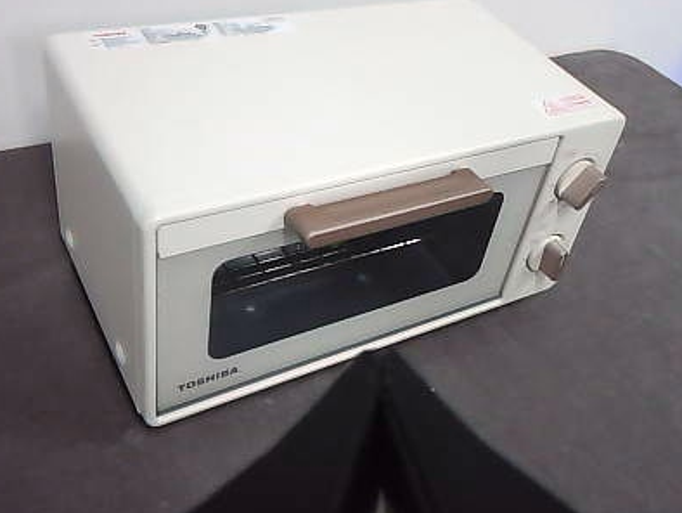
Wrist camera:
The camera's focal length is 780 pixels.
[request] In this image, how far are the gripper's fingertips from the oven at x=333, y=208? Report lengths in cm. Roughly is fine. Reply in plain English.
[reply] Straight-line range from the fingertips to the oven at x=333, y=208: 34 cm.
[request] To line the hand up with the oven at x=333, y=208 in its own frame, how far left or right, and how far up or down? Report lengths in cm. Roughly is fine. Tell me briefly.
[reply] You'd move 3 cm left and 8 cm down.
